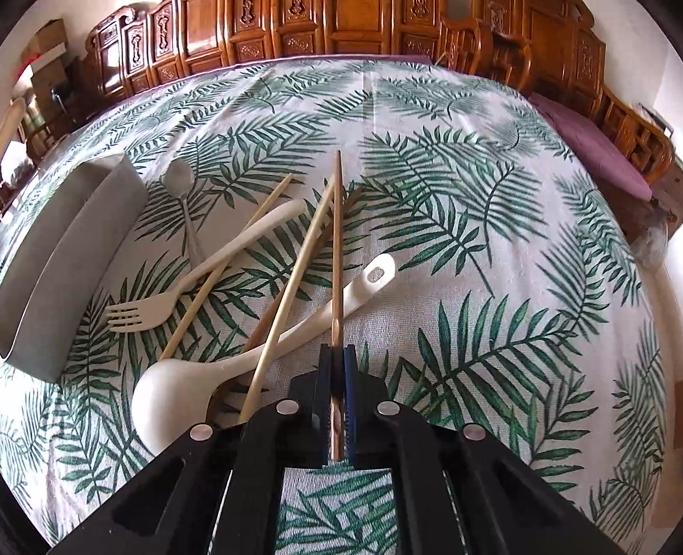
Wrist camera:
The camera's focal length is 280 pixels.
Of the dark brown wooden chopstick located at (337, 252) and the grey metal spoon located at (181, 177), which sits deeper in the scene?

It's the grey metal spoon.

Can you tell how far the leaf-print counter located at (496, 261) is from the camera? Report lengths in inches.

About 6.3 inches from the camera.

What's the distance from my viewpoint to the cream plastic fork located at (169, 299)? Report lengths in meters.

Depth: 0.146 meters.

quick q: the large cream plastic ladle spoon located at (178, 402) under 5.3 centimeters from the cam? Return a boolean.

false

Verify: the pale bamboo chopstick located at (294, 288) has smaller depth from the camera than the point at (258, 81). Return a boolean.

true

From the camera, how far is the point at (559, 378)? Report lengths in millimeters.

About 116 millimeters.

